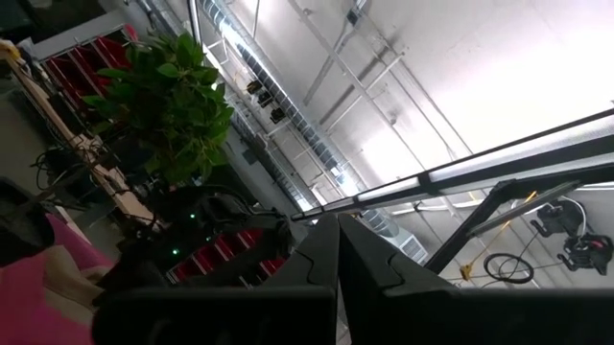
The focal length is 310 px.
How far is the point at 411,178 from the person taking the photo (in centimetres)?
253.6

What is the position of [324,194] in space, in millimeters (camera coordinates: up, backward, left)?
(-342, -5722, -279)

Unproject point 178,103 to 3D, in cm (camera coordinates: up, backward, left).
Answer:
(9.6, -41.4, 17.5)

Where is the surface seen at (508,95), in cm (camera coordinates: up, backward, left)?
(62.0, -238.0, -154.1)

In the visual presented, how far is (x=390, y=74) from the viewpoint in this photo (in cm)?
319.5

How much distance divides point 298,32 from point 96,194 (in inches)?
117.49

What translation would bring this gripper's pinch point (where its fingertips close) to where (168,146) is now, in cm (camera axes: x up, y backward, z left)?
(6.0, -31.9, 20.6)

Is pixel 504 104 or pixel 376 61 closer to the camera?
pixel 504 104

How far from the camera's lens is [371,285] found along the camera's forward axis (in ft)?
0.214

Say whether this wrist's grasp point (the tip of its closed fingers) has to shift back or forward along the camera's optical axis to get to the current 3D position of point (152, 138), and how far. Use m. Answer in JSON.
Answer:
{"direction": "forward", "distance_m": 0.321}

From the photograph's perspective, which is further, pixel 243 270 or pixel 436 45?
pixel 436 45

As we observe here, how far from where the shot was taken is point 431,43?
2655 mm

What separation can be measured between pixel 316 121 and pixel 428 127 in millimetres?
2061

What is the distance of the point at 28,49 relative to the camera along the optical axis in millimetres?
2223

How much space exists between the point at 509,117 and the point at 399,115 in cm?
117.2

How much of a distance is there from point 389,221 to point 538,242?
7.716ft

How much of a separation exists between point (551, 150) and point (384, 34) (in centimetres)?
208.9

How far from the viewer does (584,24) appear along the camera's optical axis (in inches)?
71.64

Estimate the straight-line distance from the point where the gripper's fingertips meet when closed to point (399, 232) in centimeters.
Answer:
523.6

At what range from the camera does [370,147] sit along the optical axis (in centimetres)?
423.0

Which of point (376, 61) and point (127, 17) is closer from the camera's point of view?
point (376, 61)

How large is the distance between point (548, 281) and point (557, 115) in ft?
6.118

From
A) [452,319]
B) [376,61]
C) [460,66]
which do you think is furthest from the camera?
[376,61]

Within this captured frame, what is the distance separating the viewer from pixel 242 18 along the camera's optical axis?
15.740ft

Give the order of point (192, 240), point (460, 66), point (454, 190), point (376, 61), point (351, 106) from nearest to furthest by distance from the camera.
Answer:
point (192, 240) → point (454, 190) → point (460, 66) → point (376, 61) → point (351, 106)

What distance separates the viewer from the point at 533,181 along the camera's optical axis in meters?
0.895

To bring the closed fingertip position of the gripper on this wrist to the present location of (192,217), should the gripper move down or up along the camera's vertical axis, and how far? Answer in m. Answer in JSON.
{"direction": "down", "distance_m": 0.051}
